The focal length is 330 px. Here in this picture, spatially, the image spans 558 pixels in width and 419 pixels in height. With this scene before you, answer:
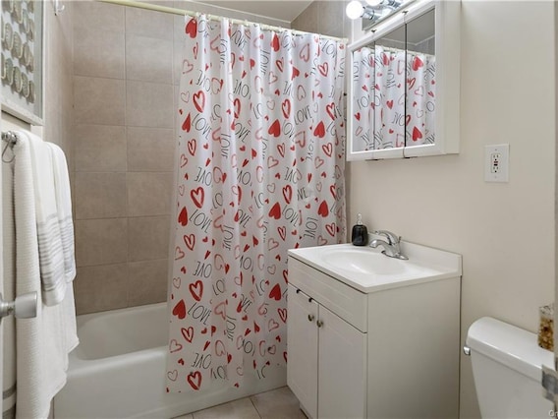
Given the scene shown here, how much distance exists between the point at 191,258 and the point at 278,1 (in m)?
1.92

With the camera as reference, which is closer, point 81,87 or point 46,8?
point 46,8

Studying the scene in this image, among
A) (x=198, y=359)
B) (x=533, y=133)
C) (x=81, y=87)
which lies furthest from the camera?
(x=81, y=87)

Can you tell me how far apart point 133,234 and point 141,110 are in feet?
2.89

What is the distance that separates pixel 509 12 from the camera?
1.19 m

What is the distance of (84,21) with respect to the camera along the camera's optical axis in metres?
2.18

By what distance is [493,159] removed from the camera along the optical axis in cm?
124

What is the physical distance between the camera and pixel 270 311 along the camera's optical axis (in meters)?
1.97

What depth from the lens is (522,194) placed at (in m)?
1.16

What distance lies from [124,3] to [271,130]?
37.0 inches

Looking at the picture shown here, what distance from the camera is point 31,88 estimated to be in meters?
1.16

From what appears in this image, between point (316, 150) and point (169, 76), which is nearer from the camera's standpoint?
point (316, 150)

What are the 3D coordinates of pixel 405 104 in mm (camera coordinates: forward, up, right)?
(1568, 497, 601)

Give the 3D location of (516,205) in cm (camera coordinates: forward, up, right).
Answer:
(118, 2, 85)

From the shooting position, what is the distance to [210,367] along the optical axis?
184cm

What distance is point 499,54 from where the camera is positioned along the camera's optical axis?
48.0 inches

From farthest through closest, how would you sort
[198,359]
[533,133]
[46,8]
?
1. [198,359]
2. [46,8]
3. [533,133]

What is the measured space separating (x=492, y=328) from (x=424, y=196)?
624 millimetres

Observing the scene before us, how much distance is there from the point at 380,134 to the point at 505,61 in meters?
0.62

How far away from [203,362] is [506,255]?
5.05ft

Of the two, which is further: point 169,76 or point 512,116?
point 169,76

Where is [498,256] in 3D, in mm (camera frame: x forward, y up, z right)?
(1238, -176, 827)

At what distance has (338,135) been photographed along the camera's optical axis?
2062mm
